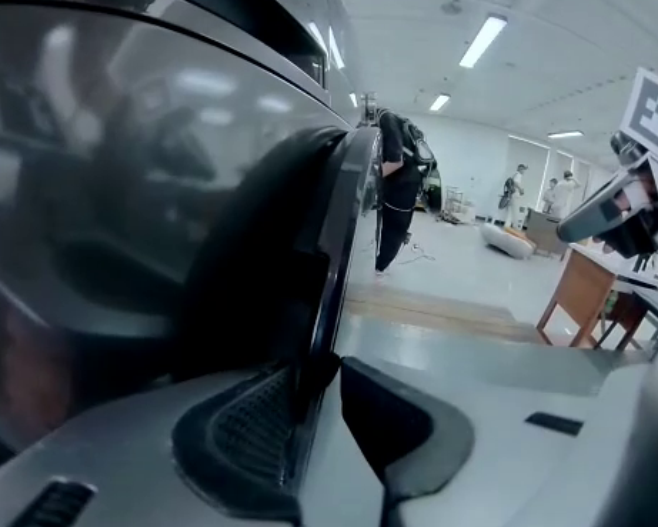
Of the spot at (453, 237) and the spot at (427, 226), the one farther from the camera is the spot at (427, 226).
In the real scene, the spot at (490, 410) and the spot at (483, 302) are separated by 1.4 meters, point to point.
The camera's distance to the spot at (420, 124) comes out to 4.8 meters.
Measured from the camera, the spot at (483, 302) is 1.7 meters away.
